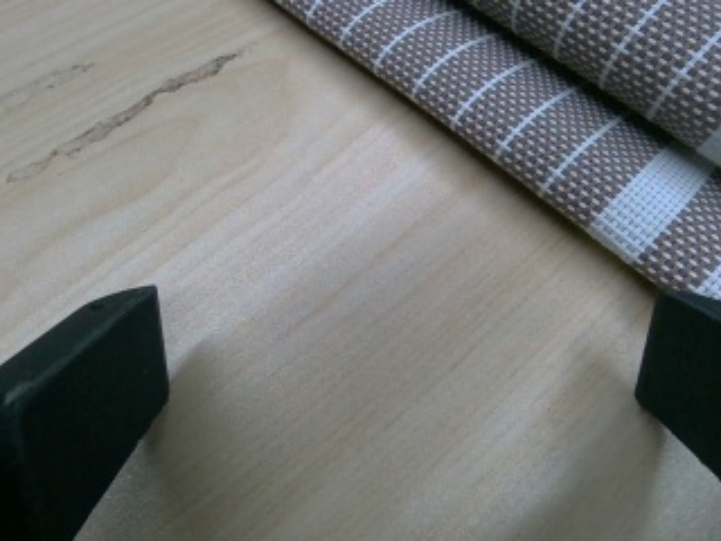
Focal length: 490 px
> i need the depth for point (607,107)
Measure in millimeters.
about 115 millimetres
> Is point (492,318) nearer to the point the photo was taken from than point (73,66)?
yep
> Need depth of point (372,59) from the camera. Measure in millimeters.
about 123 millimetres
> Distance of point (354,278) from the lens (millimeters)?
about 108 millimetres
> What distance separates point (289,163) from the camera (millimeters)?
about 120 millimetres
